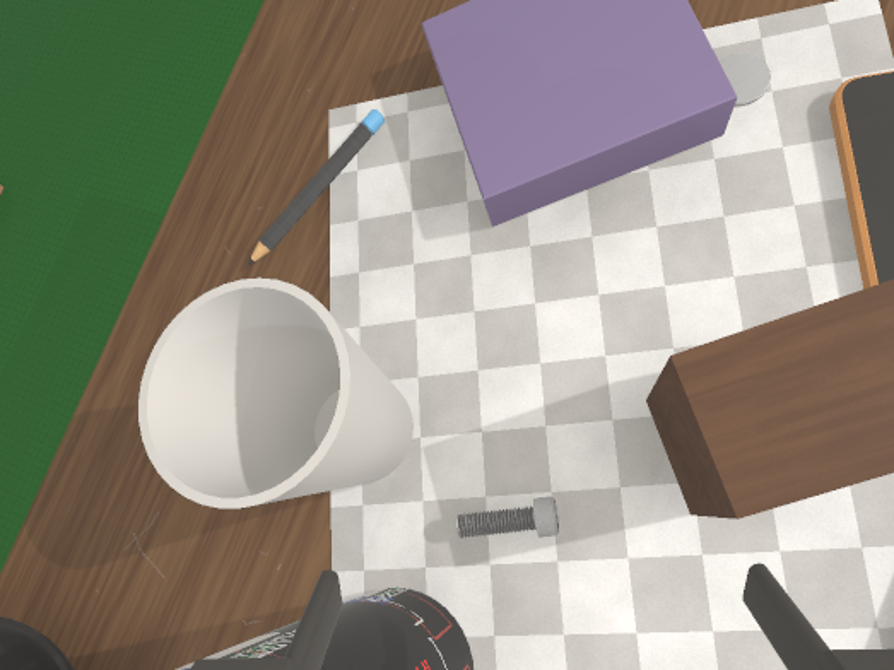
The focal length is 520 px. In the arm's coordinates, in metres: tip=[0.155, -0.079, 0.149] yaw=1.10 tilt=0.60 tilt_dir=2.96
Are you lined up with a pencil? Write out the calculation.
Pencil: pixel (318, 183)
Where the gripper would land if lowered straight down: (566, 541)
Gap right in the image ≈ -0.115 m
Gap up in the image ≈ 0.174 m
Image right, in the arm's axes = (cos(yaw), sin(yaw)) = (cos(1.10), sin(1.10)) = (0.454, 0.891)
Image up, in the arm's axes = (-sin(yaw), cos(yaw)) = (-0.891, 0.454)
Move = gap right × image right + gap up × image up = -0.115 × (0.454, 0.891) + 0.174 × (-0.891, 0.454) = (-0.207, -0.023) m
Goal = tip + move = (0.155, -0.079) + (-0.207, -0.023) = (-0.052, -0.102) m
Length of the move = √((-0.207)² + (-0.023)²) = 0.208 m
Lined up (within 0.02 m)? 0.208 ≥ 0.02, so no
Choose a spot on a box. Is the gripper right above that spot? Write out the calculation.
Box: pixel (575, 93)
Where the gripper would land if lowered straight down: (566, 541)
Gap right in the image ≈ 0.012 m
Gap up in the image ≈ 0.188 m
Image right, in the arm's axes = (cos(yaw), sin(yaw)) = (cos(1.10), sin(1.10)) = (0.454, 0.891)
Image up, in the arm's axes = (-sin(yaw), cos(yaw)) = (-0.891, 0.454)
Move = gap right × image right + gap up × image up = 0.012 × (0.454, 0.891) + 0.188 × (-0.891, 0.454) = (-0.162, 0.096) m
Goal = tip + move = (0.155, -0.079) + (-0.162, 0.096) = (-0.007, 0.017) m
Length of the move = √((-0.162)² + 0.096²) = 0.188 m
Lined up (within 0.02 m)? 0.188 ≥ 0.02, so no
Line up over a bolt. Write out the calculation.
Bolt: pixel (511, 520)
Where the gripper would land if lowered straight down: (566, 541)
Gap right in the image ≈ -0.022 m
Gap up in the image ≈ 0.009 m
Image right, in the arm's axes = (cos(yaw), sin(yaw)) = (cos(1.10), sin(1.10)) = (0.454, 0.891)
Image up, in the arm's axes = (-sin(yaw), cos(yaw)) = (-0.891, 0.454)
Move = gap right × image right + gap up × image up = -0.022 × (0.454, 0.891) + 0.009 × (-0.891, 0.454) = (-0.018, -0.016) m
Goal = tip + move = (0.155, -0.079) + (-0.018, -0.016) = (0.137, -0.095) m
Length of the move = √((-0.018)² + (-0.016)²) = 0.024 m
Lined up already (within 0.02 m)? 0.024 ≥ 0.02, so no
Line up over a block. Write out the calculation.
Block: pixel (840, 393)
Where the gripper would land if lowered straight down: (566, 541)
Gap right in the image ≈ 0.078 m
Gap up in the image ≈ 0.044 m
Image right, in the arm's axes = (cos(yaw), sin(yaw)) = (cos(1.10), sin(1.10)) = (0.454, 0.891)
Image up, in the arm's axes = (-sin(yaw), cos(yaw)) = (-0.891, 0.454)
Move = gap right × image right + gap up × image up = 0.078 × (0.454, 0.891) + 0.044 × (-0.891, 0.454) = (-0.004, 0.089) m
Goal = tip + move = (0.155, -0.079) + (-0.004, 0.089) = (0.151, 0.010) m
Length of the move = √((-0.004)² + 0.089²) = 0.089 m
Lined up already (within 0.02 m)? 0.089 ≥ 0.02, so no
